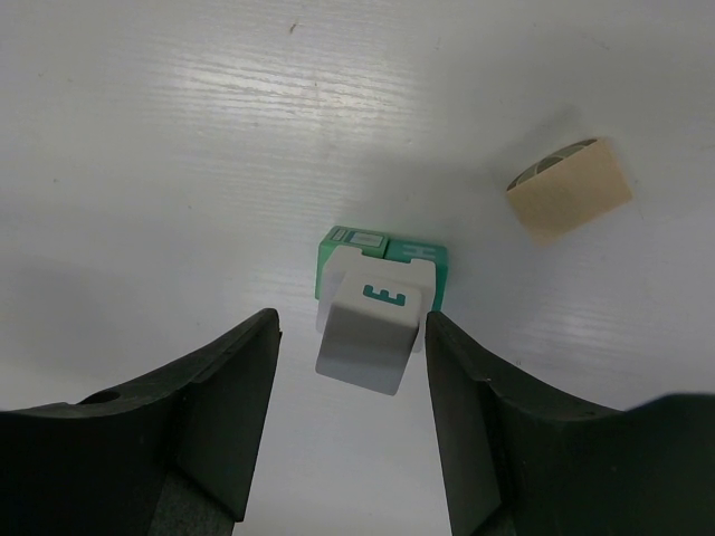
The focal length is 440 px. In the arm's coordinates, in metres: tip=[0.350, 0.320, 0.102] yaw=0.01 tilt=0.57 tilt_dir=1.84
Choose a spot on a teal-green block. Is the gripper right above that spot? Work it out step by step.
Teal-green block: at (400, 250)
Going straight down, the gripper lands at: (350, 321)
Error right in the picture ≈ 0.010 m
Error up in the picture ≈ 0.006 m
Picture right, in the arm's axes = (cos(yaw), sin(yaw)) = (cos(0.01), sin(0.01)) = (1.000, 0.010)
Picture up, in the arm's axes = (-sin(yaw), cos(yaw)) = (-0.010, 1.000)
Move = error right × picture right + error up × picture up = 0.010 × (1.000, 0.010) + 0.006 × (-0.010, 1.000) = (0.010, 0.006) m
Goal = tip + move = (0.350, 0.320) + (0.010, 0.006) = (0.360, 0.326) m
Distance to move = √(0.010² + 0.006²) = 0.012 m
Lined up (within 0.02 m)? 0.012 < 0.02, so yes
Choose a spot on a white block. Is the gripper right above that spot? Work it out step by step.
White block: at (373, 318)
Going straight down, the gripper lands at: (350, 321)
Error right in the picture ≈ 0.008 m
Error up in the picture ≈ 0.004 m
Picture right, in the arm's axes = (cos(yaw), sin(yaw)) = (cos(0.01), sin(0.01)) = (1.000, 0.010)
Picture up, in the arm's axes = (-sin(yaw), cos(yaw)) = (-0.010, 1.000)
Move = error right × picture right + error up × picture up = 0.008 × (1.000, 0.010) + 0.004 × (-0.010, 1.000) = (0.008, 0.004) m
Goal = tip + move = (0.350, 0.320) + (0.008, 0.004) = (0.358, 0.324) m
Distance to move = √(0.008² + 0.004²) = 0.009 m
Lined up (within 0.02 m)? 0.009 < 0.02, so yes
